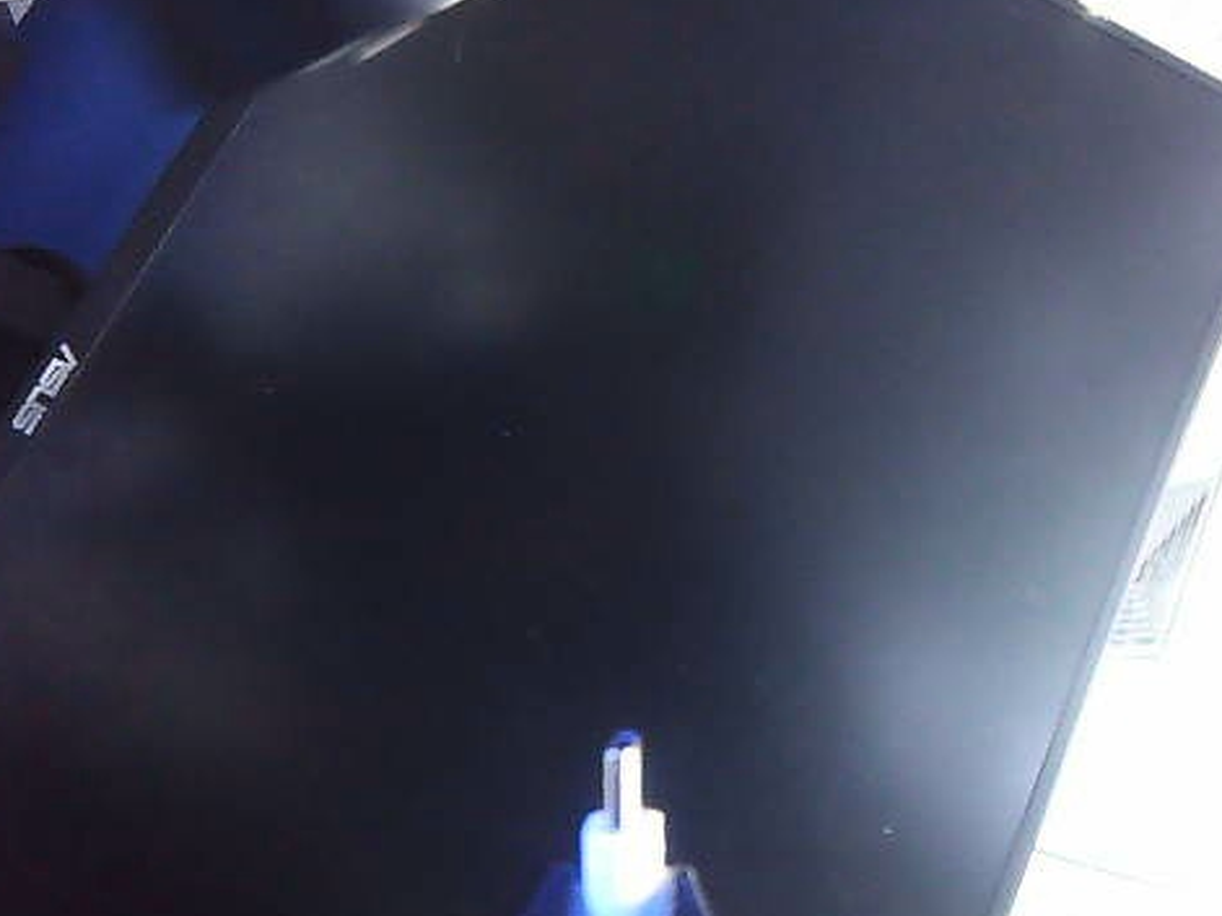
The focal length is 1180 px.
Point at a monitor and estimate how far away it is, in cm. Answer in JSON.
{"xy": [611, 385], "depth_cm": 40.4}
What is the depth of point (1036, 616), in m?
0.401
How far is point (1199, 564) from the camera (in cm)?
293.4
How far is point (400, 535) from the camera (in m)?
0.388
